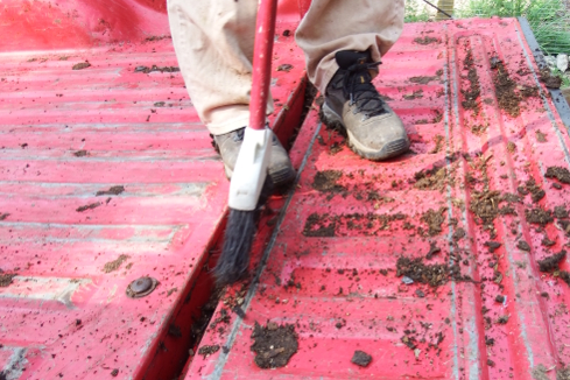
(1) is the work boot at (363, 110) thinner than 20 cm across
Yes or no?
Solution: yes
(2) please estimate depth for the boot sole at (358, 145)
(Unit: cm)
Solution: 127.9 cm
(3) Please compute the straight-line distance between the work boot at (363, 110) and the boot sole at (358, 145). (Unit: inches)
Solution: 3.0 in
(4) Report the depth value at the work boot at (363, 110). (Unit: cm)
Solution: 128.4 cm
